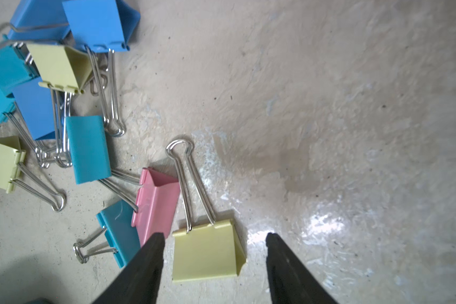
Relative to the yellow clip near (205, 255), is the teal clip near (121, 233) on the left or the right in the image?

left

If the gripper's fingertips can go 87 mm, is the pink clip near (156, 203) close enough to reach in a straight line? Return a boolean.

True

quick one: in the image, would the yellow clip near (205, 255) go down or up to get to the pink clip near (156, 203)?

up

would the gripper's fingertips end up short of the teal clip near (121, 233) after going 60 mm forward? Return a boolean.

False

